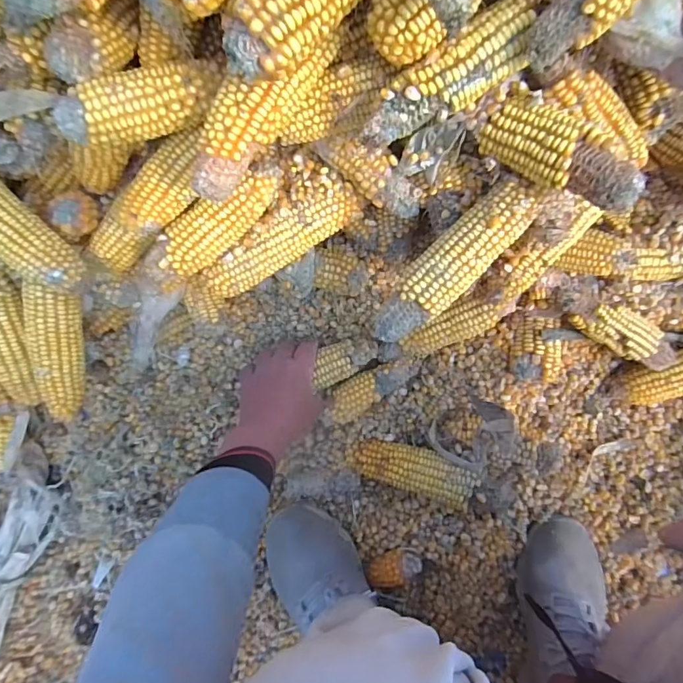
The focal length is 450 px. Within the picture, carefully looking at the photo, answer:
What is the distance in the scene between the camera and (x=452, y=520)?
525mm

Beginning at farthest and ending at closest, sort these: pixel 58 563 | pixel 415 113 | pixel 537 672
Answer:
1. pixel 58 563
2. pixel 537 672
3. pixel 415 113

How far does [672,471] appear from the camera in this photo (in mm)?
501

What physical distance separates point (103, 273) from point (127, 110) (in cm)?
20.2

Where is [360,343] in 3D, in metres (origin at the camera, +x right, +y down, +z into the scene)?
(0.025, 0.000, 0.534)

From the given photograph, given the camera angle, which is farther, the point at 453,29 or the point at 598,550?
the point at 598,550

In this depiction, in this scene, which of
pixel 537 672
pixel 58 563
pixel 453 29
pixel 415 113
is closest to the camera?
pixel 453 29

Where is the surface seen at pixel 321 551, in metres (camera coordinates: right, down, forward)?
(-0.019, 0.231, 0.527)

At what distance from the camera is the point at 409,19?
0.278 m

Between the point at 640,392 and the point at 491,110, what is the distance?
14.77 inches

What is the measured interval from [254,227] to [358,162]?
0.385 ft

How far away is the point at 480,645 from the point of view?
21.29 inches

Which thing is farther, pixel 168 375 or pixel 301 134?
pixel 168 375

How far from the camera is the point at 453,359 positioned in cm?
53.6

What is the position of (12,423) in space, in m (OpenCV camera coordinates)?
(-0.390, 0.094, 0.595)

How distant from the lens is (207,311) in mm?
534

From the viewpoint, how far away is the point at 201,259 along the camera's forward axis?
43.2 cm

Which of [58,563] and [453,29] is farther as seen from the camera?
[58,563]

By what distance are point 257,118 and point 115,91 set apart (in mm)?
115

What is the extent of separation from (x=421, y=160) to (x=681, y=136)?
0.272 metres

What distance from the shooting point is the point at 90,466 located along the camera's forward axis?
577 millimetres

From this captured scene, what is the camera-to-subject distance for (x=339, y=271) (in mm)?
501

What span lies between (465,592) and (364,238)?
414 mm
